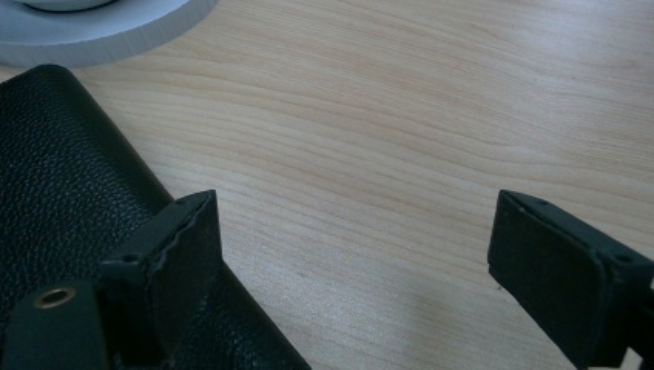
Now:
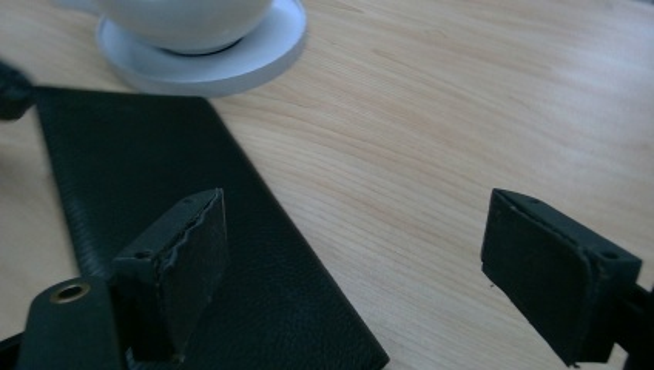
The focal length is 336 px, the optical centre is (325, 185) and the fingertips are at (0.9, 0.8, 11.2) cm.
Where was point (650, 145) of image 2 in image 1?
[638, 62]
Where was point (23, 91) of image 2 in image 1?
out of view
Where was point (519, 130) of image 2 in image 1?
[485, 61]
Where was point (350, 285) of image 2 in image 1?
[286, 279]
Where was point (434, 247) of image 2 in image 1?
[393, 214]
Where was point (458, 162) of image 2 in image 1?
[417, 106]
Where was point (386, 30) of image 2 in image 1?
out of view
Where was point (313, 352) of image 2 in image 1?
out of view
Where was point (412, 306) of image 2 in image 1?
[370, 295]
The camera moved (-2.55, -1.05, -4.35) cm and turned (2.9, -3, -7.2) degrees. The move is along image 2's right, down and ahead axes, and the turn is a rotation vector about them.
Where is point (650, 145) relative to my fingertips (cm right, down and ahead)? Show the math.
Same point in image 1: (638, 62)
Lens distortion: small
Without the rotation = (638, 62) rotated by (-2.9, 3, 7.2) degrees = (680, 117)
Shift in x = 680 - 650 = 30 px
Pixels from centre = 680 - 325 = 355 px
Depth = (focal length * move right - pixels from centre * move ahead) / shift = (336 * (-2.55) - 355 * (-4.35)) / 30 = (-856.8 - (-1544.25)) / 30 = 687.45 / 30 = 22.9 cm
Right of the camera: about 22.3 cm
Down from the camera: about -2.8 cm
From the fingertips = (right, down, depth) - fingertips = (22.3, -2.8, 22.9) - (0.9, 0.8, 11.2) = (21.4, -3.6, 11.7) cm
Between the fingers? no
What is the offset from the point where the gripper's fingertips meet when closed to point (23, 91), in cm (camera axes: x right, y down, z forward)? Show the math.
Same point in image 1: out of view, so can't triangulate
Depth: about 15.7 cm
Right of the camera = (x - centre x) * depth / focal length = (23 - 325) * 15.7 / 336 = -14.1 cm
Down from the camera = (y - centre y) * depth / focal length = (91 - 185) * 15.7 / 336 = -4.4 cm
From the fingertips = (right, down, depth) - fingertips = (-14.1, -4.4, 15.7) - (0.9, 0.8, 11.2) = (-15.0, -5.2, 4.5) cm
Between the fingers? no
